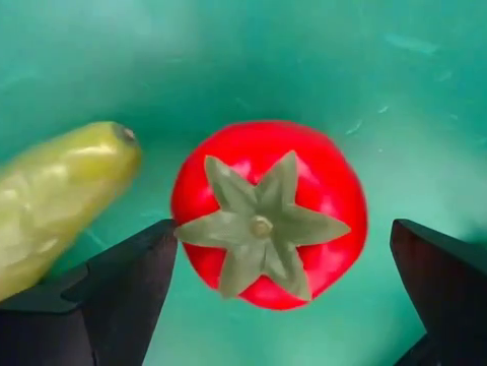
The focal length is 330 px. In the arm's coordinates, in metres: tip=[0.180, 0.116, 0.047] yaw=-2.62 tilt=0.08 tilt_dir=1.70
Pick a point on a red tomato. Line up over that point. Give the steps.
Red tomato: at (268, 229)
Going straight down, the gripper lands at: (293, 237)
Gap right in the picture ≈ -0.007 m
Gap up in the picture ≈ 0.011 m
Picture right, in the arm's axes = (cos(yaw), sin(yaw)) = (cos(-2.62), sin(-2.62)) = (-0.867, -0.498)
Picture up, in the arm's axes = (-sin(yaw), cos(yaw)) = (0.498, -0.867)
Move = gap right × picture right + gap up × picture up = -0.007 × (-0.867, -0.498) + 0.011 × (0.498, -0.867) = (0.012, -0.006) m
Goal = tip + move = (0.180, 0.116) + (0.012, -0.006) = (0.192, 0.110) m
Distance to move = √(0.012² + (-0.006)²) = 0.013 m
Lined up to begin with (within 0.02 m)? 0.013 < 0.02, so yes
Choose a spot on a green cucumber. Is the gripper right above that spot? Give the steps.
Green cucumber: at (29, 220)
Going straight down, the gripper lands at: (293, 237)
Gap right in the picture ≈ -0.096 m
Gap up in the picture ≈ -0.001 m
Picture right, in the arm's axes = (cos(yaw), sin(yaw)) = (cos(-2.62), sin(-2.62)) = (-0.867, -0.498)
Picture up, in the arm's axes = (-sin(yaw), cos(yaw)) = (0.498, -0.867)
Move = gap right × picture right + gap up × picture up = -0.096 × (-0.867, -0.498) + (-0.001) × (0.498, -0.867) = (0.083, 0.049) m
Goal = tip + move = (0.180, 0.116) + (0.083, 0.049) = (0.263, 0.165) m
Distance to move = √(0.083² + 0.049²) = 0.096 m
Lined up (within 0.02 m)? 0.096 ≥ 0.02, so no
